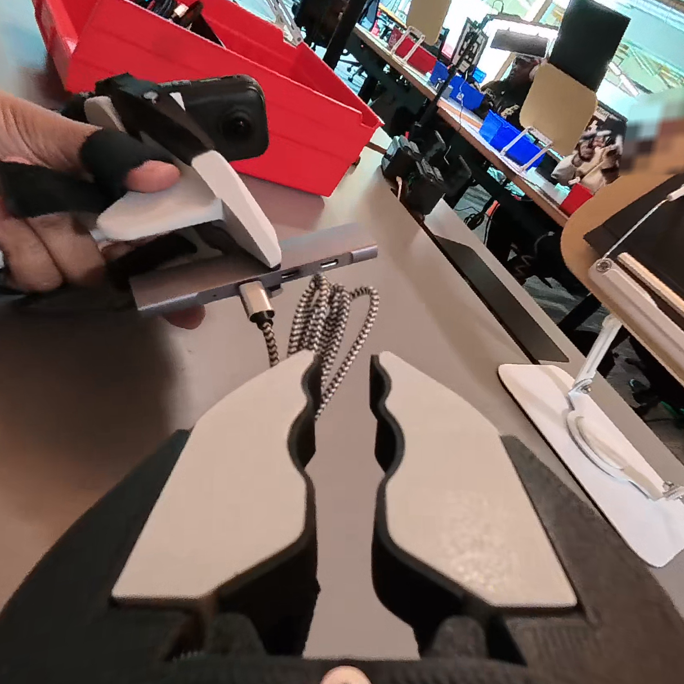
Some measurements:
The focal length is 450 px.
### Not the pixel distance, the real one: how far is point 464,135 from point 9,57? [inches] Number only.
81.3

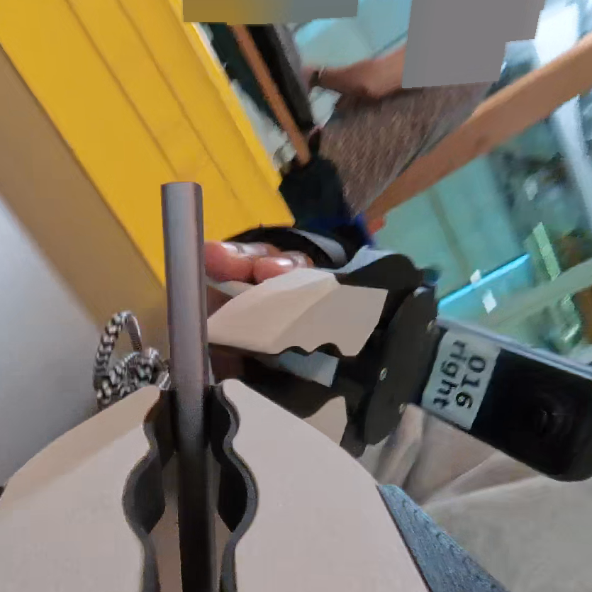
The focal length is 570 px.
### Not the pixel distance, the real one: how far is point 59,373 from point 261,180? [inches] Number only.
8.5

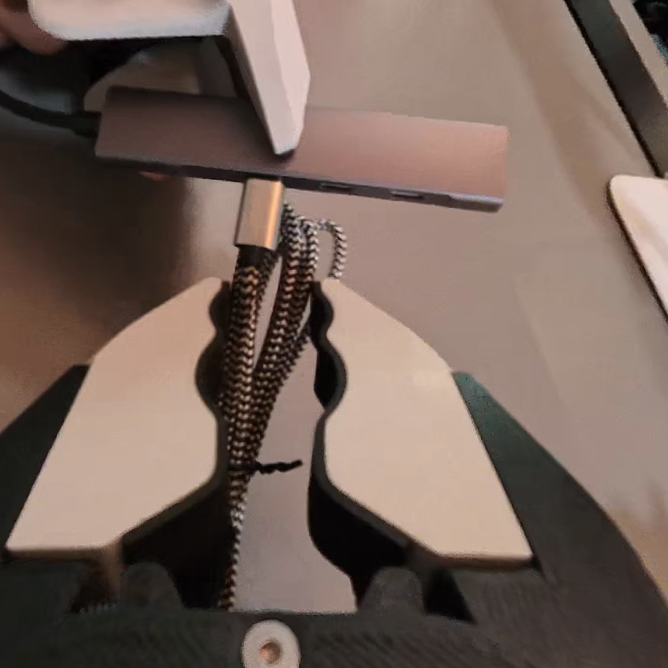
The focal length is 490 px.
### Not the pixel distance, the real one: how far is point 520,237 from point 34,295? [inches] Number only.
10.7

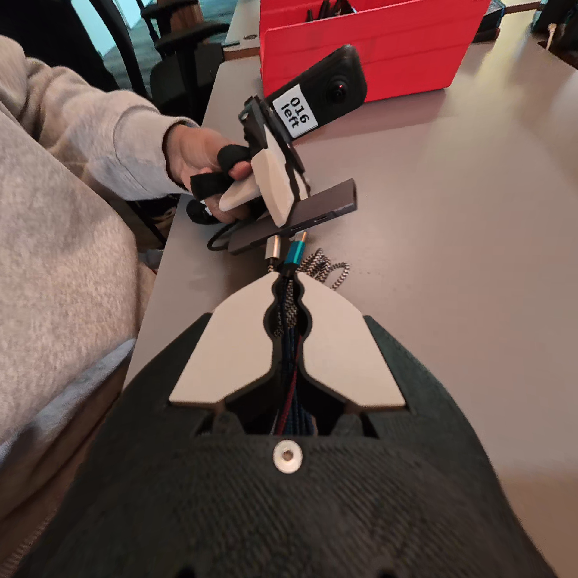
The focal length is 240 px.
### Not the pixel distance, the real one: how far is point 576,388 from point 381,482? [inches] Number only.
8.4

